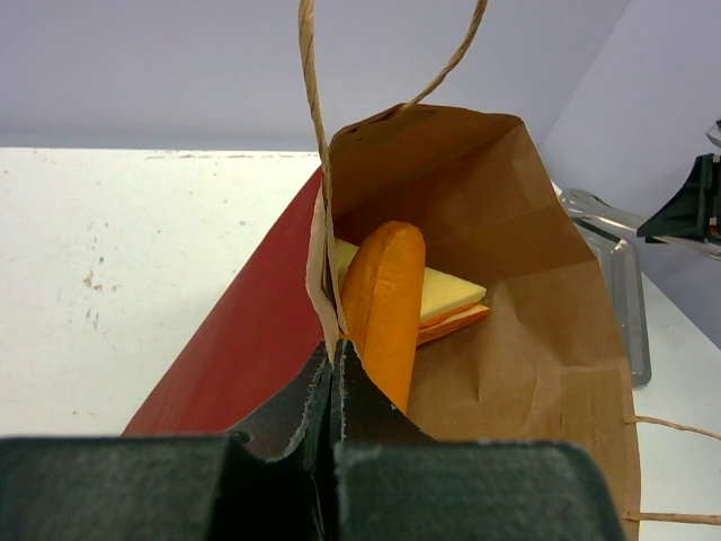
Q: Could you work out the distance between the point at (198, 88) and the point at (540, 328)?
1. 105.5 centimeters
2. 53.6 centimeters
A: 2
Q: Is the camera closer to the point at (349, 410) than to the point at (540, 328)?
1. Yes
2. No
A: 1
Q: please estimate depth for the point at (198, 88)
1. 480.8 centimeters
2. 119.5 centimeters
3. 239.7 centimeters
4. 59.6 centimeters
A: 4
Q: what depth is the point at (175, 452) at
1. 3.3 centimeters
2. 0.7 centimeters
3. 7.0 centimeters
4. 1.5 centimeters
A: 1
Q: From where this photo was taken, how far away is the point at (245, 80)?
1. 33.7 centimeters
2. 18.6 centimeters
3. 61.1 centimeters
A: 3
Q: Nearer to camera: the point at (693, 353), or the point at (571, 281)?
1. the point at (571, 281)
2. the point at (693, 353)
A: 1
